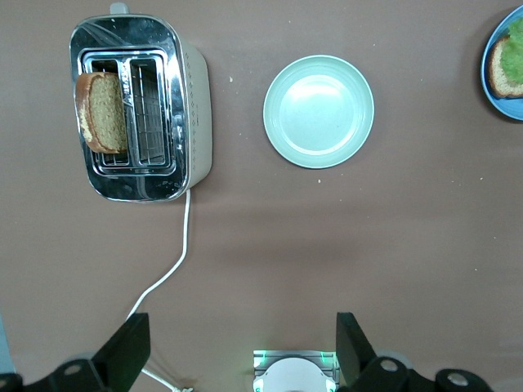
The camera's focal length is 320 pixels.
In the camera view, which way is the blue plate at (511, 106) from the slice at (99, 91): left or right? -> Right
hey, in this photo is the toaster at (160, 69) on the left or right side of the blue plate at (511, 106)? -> Left
